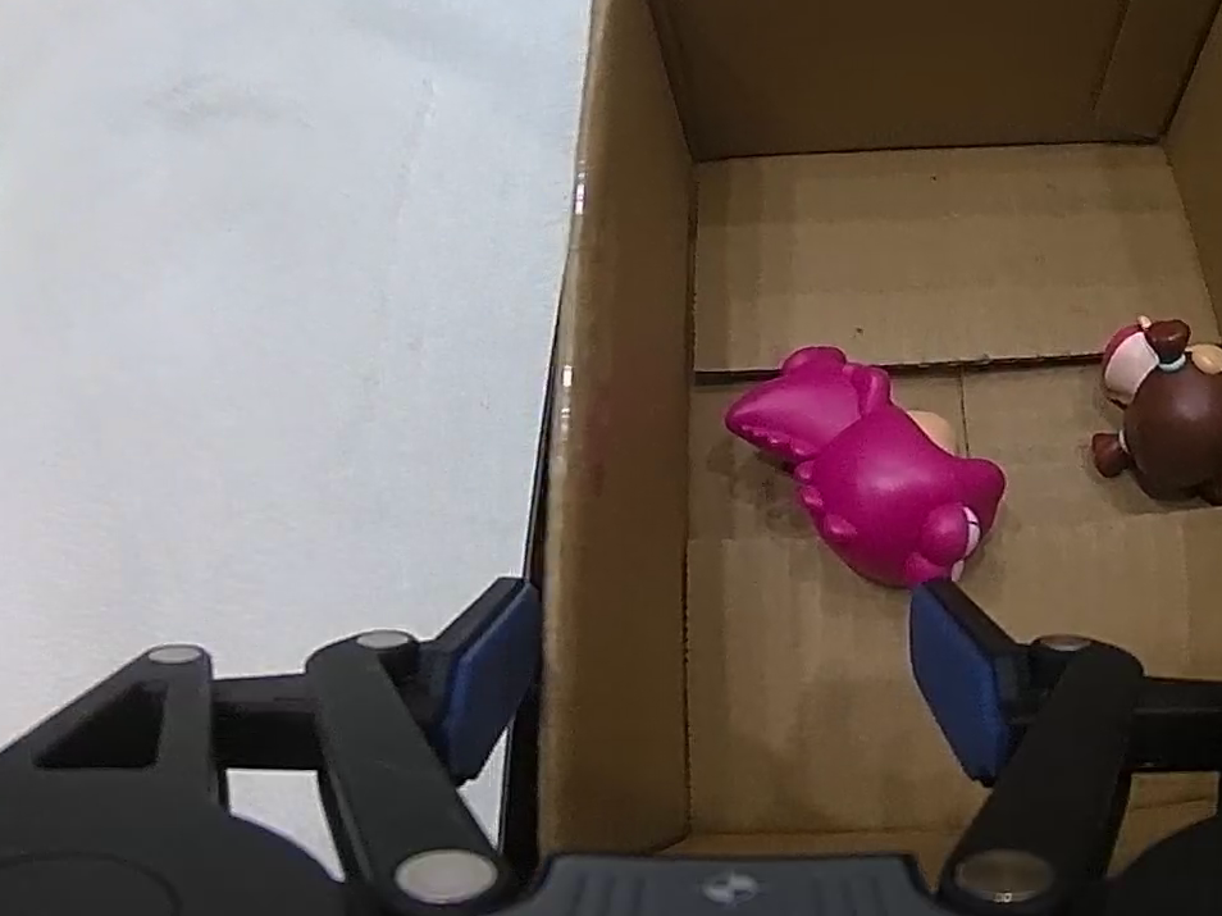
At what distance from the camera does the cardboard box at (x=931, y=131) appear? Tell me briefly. About 243 millimeters from the camera.
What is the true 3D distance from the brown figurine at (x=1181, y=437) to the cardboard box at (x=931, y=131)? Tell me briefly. approx 105 millimeters
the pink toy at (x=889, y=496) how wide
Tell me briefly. 29 millimeters
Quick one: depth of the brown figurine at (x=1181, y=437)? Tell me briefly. Around 186 millimeters.
